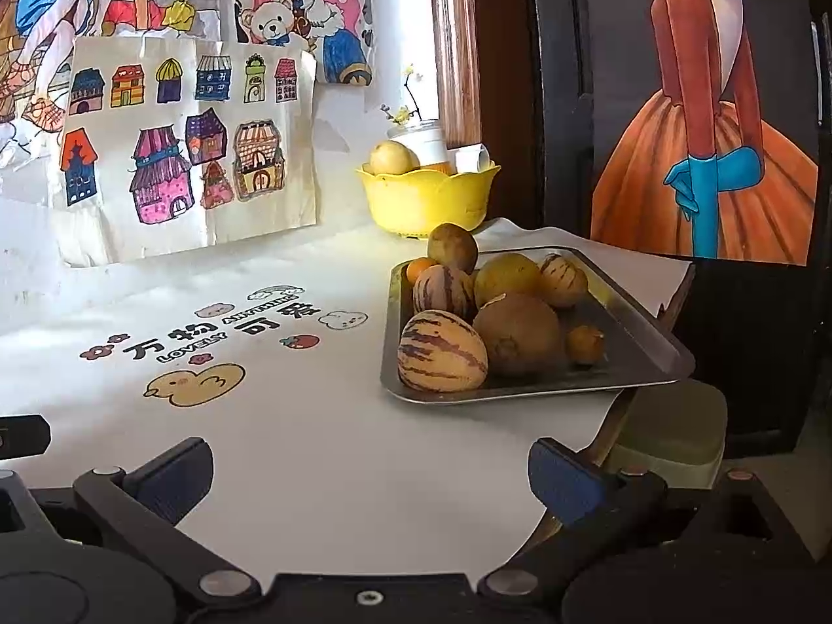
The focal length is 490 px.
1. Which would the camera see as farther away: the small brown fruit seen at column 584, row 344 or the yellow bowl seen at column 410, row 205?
I think the yellow bowl.
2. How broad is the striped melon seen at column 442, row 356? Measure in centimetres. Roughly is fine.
I'd estimate 5 centimetres.
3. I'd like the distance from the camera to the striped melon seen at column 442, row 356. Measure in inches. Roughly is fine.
That's 10 inches.
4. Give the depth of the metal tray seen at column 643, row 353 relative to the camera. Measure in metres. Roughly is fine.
The depth is 0.30 metres.
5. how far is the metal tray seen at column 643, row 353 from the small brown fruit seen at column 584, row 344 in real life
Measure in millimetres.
Just about 53 millimetres.
